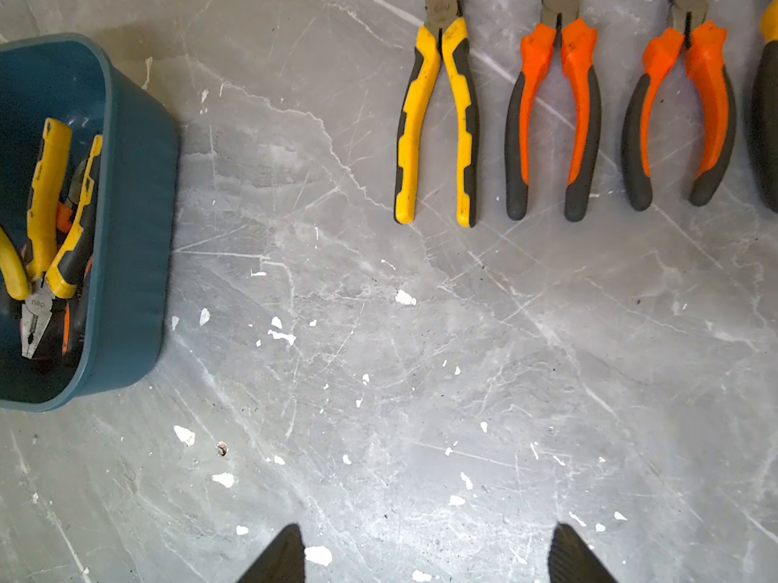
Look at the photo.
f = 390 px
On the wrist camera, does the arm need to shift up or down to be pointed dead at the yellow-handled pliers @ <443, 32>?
It's up.
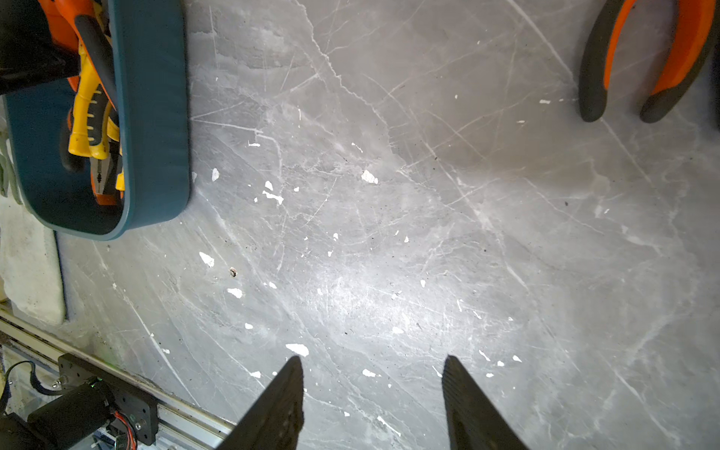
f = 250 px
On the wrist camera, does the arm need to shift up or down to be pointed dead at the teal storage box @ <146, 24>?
It's up.
